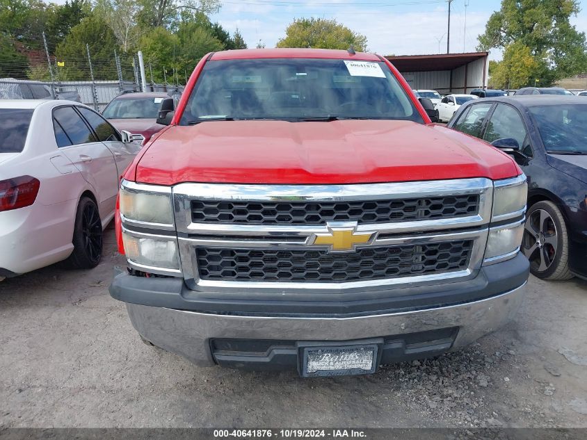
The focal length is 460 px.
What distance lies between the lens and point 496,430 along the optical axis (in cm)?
236

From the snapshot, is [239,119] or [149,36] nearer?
[239,119]

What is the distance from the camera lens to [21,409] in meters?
2.54

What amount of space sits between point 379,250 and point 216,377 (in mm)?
1381

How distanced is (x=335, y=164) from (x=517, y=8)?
63.8 m

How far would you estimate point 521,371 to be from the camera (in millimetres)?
2878

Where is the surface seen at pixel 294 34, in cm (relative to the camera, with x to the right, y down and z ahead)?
(14, -2428, 5953)

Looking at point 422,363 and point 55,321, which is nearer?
point 422,363

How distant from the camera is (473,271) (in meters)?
2.27

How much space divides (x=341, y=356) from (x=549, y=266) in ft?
9.48

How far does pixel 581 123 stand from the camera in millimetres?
4682

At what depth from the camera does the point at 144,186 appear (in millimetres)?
2103

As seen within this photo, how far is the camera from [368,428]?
2383mm

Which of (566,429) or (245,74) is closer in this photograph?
(566,429)

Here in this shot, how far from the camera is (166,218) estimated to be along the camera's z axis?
2.08 metres

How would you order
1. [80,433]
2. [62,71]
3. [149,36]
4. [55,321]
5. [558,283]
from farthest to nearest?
[149,36], [62,71], [558,283], [55,321], [80,433]

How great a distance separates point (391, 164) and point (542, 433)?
1.60 metres

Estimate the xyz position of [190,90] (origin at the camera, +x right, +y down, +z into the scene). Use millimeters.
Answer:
(-800, -1014, 3550)

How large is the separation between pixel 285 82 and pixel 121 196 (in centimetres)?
184

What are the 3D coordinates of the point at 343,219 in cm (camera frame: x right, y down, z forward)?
(23, 0, 207)

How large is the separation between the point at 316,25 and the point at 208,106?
61661mm

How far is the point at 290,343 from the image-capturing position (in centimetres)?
215

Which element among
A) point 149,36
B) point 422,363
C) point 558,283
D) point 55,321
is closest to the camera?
point 422,363
